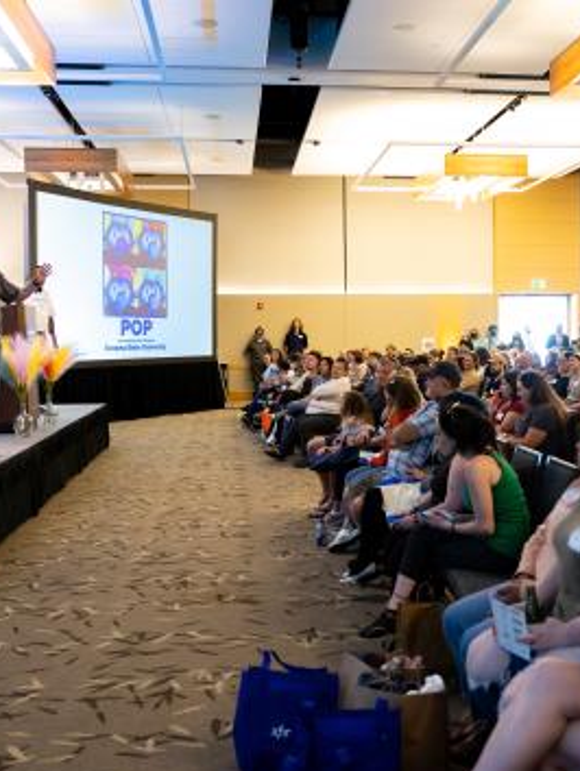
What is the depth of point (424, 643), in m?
3.46
